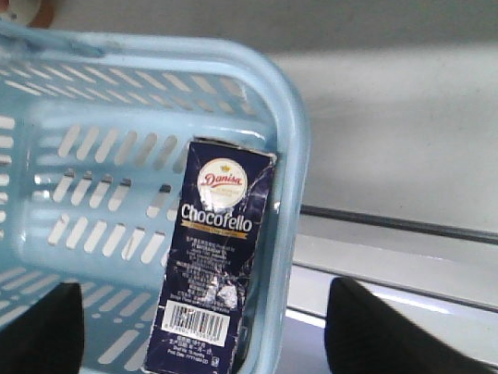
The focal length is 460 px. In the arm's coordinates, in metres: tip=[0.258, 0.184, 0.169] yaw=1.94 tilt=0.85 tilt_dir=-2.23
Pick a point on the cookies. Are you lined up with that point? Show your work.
Cookies: pixel (216, 261)
Where the gripper would land, going straight down: (365, 344)
Gap right in the picture ≈ -0.034 m
Gap up in the picture ≈ 0.030 m
Picture right, in the arm's axes = (cos(yaw), sin(yaw)) = (cos(1.94), sin(1.94)) = (-0.361, 0.933)
Picture up, in the arm's axes = (-sin(yaw), cos(yaw)) = (-0.933, -0.361)
Move = gap right × picture right + gap up × picture up = -0.034 × (-0.361, 0.933) + 0.030 × (-0.933, -0.361) = (-0.016, -0.043) m
Target = tip + move = (0.258, 0.184) + (-0.016, -0.043) = (0.242, 0.141) m
Distance to move = √((-0.016)² + (-0.043)²) = 0.046 m
Lined up (within 0.02 m)? 0.046 ≥ 0.02, so no
